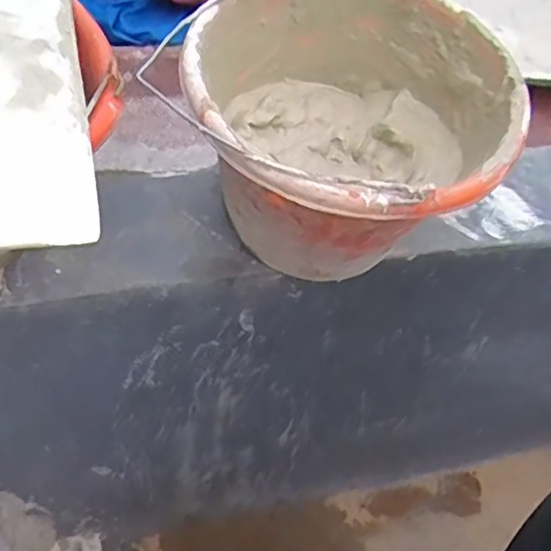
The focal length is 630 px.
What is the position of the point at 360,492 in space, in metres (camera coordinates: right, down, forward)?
(0.187, 0.479, 1.390)

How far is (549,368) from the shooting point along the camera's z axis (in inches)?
37.75

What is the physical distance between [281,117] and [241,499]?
885 millimetres

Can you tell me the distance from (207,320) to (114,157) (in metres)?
0.214

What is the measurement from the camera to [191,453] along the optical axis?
0.925 m

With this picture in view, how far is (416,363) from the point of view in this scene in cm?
81.6

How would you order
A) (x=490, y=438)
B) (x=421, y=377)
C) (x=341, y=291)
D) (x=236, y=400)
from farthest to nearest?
(x=490, y=438), (x=421, y=377), (x=236, y=400), (x=341, y=291)

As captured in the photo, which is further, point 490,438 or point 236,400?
point 490,438

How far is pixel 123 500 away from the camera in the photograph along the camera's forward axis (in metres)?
0.998

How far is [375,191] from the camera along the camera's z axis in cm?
38.7

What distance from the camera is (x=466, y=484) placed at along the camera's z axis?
1.383 m

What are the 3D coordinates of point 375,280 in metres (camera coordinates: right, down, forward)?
(0.091, 0.004, 0.582)

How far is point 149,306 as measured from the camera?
53.5cm

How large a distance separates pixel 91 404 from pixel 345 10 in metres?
0.470

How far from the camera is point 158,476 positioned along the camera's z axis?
3.157 ft

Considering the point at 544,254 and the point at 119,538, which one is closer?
the point at 544,254

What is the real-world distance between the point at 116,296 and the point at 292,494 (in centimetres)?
85.3

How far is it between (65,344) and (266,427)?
39.6cm

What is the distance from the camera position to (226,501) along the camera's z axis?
3.889 feet

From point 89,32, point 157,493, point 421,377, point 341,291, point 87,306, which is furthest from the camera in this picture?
point 157,493

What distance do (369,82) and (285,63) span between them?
75 mm

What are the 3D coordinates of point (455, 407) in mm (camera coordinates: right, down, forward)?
(296, 219, 1053)

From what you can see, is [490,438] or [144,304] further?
[490,438]
